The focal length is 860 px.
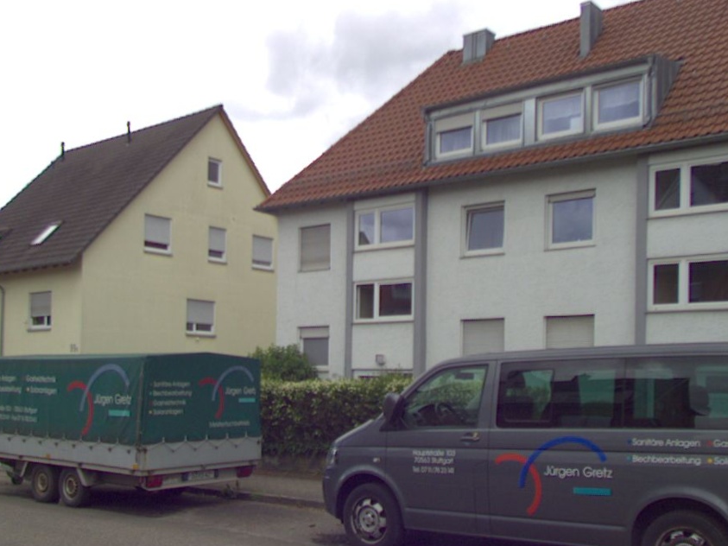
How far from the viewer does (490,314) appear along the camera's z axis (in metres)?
20.9

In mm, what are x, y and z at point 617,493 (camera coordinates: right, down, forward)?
(1999, 1705, 6860)

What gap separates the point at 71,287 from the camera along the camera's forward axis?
27675mm

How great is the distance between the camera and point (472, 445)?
25.4ft

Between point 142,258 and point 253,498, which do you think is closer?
point 253,498

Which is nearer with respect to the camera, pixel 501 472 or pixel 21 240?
pixel 501 472

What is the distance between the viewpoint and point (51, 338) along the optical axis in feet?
92.3

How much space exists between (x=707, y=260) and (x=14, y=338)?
2259 cm

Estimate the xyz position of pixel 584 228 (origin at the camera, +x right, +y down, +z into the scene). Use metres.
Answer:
(5.35, -1.01, 21.78)

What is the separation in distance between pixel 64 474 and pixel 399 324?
1220 cm

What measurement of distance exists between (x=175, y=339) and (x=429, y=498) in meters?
23.6

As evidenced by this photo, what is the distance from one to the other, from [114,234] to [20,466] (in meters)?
17.0

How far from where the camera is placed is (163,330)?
98.0 ft

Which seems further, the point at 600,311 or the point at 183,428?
the point at 600,311

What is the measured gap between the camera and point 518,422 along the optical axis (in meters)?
7.57

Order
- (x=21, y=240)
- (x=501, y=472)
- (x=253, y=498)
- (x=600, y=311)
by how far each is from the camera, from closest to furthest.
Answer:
1. (x=501, y=472)
2. (x=253, y=498)
3. (x=600, y=311)
4. (x=21, y=240)

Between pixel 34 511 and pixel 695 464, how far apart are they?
8568 millimetres

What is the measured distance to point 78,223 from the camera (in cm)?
2982

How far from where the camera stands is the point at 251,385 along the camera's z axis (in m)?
11.9

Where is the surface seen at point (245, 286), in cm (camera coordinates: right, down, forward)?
(-463, 51, 3332)

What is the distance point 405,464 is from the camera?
8083mm

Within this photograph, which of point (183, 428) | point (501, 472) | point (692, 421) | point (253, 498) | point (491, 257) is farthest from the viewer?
point (491, 257)

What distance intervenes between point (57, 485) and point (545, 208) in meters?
13.0
